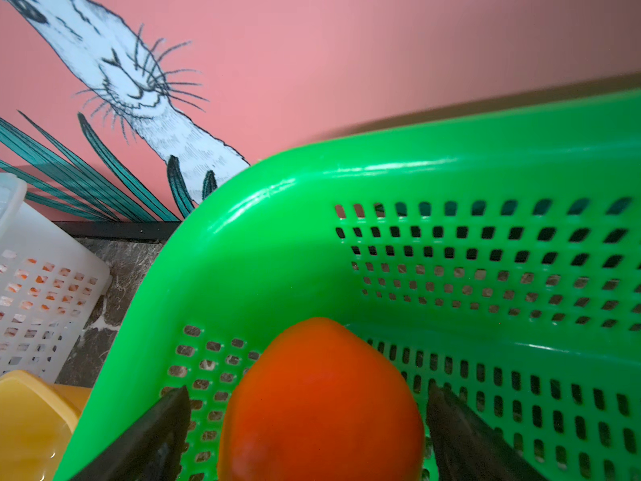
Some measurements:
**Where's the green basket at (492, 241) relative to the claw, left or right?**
right

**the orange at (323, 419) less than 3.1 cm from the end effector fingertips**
yes

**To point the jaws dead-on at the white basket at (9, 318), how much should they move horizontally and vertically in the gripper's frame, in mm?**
left: 235 / down: 53

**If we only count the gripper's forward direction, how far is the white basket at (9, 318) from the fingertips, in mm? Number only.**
102

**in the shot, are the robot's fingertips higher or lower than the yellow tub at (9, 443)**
higher

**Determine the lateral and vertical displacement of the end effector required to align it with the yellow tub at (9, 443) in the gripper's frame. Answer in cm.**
left: 22.6 / down: 12.6

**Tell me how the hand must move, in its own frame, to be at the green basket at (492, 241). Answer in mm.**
right: 61 / up: 50 / forward: 18

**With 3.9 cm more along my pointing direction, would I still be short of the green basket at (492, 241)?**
no

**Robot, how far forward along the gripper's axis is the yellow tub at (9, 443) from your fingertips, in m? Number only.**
0.055

